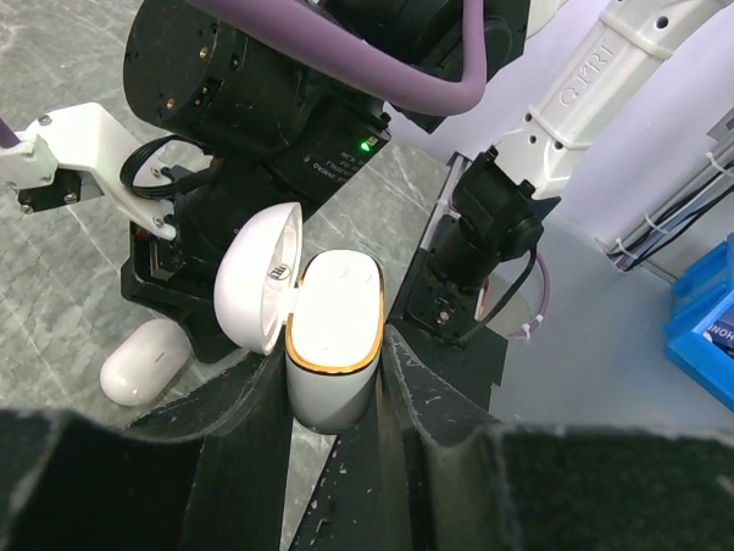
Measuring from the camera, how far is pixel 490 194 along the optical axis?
0.431 meters

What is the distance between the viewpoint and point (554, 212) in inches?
29.71

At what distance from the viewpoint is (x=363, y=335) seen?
0.111 metres

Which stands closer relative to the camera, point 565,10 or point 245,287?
point 245,287

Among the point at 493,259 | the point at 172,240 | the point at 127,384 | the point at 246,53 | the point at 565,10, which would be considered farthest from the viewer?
the point at 565,10

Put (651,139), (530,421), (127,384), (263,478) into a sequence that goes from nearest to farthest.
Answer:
(263,478) → (127,384) → (530,421) → (651,139)

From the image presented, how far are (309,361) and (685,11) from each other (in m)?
0.357

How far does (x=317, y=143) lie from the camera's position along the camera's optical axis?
21.8 cm

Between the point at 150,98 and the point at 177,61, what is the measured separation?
0.68 inches

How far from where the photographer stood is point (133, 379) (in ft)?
0.972

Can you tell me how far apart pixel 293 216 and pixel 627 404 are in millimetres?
515

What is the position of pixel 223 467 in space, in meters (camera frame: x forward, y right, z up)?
(0.064, -0.019, -0.026)

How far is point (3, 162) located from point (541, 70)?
64.0 centimetres

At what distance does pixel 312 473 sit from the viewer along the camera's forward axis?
0.328 metres

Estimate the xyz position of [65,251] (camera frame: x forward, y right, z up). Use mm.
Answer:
(361, -233, 18)

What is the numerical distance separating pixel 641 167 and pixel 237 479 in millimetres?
757

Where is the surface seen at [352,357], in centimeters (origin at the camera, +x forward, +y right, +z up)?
(10.6, -0.3, -1.8)

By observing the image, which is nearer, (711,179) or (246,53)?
(246,53)

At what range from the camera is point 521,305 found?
0.556m

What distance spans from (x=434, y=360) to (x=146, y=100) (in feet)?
1.111

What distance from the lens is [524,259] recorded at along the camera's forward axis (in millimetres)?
634

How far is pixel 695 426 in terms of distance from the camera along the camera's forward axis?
0.542 metres

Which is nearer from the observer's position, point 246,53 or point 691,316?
point 246,53
